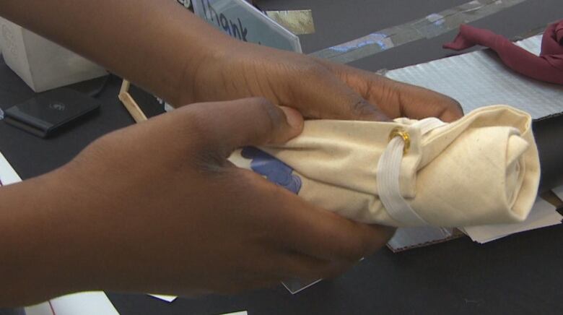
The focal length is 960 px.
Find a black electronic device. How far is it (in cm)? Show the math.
Location: (50, 111)
Opposite edges: (6, 121), (97, 100)
Apparent size = √((97 − 6)² + (121 − 100)²) = 93 px
Real size ≈ 9.4 cm
Depth = focal length × real size / apparent size = 960 × 9.4 / 93 = 97.0 cm
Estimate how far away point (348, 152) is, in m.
0.597
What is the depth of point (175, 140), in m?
0.547
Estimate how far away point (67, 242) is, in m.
0.547
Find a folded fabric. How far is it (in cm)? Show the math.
Location: (411, 168)
Opposite edges: (229, 157), (539, 173)
Apparent size = √((539 − 229)² + (173 − 157)²) = 310 px
Real size ≈ 18.9 cm
Depth = focal length × real size / apparent size = 960 × 18.9 / 310 = 58.5 cm
